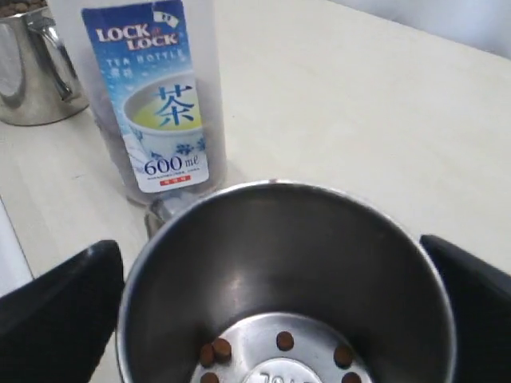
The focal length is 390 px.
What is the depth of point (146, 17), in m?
0.155
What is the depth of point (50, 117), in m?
0.296
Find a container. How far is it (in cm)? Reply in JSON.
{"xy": [300, 259], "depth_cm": 14.0}
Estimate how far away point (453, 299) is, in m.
0.087
